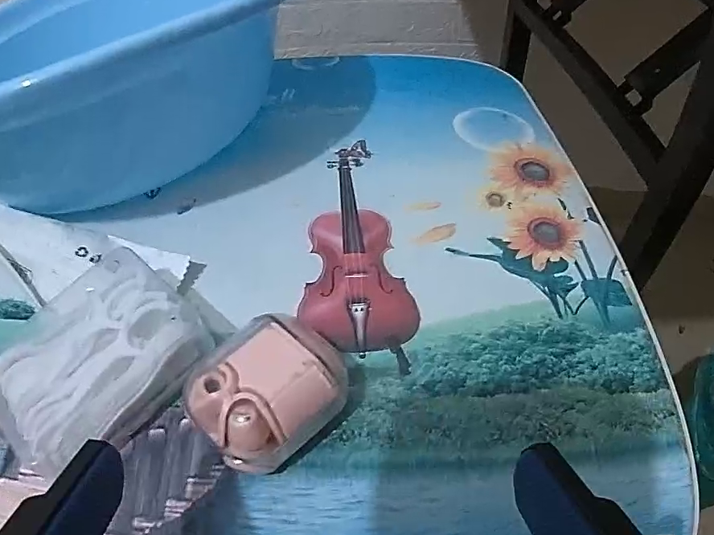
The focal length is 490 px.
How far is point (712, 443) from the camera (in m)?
0.453
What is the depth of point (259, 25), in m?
0.198
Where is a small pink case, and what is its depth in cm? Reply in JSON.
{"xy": [272, 384], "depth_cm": 14.0}
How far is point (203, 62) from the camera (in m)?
0.185
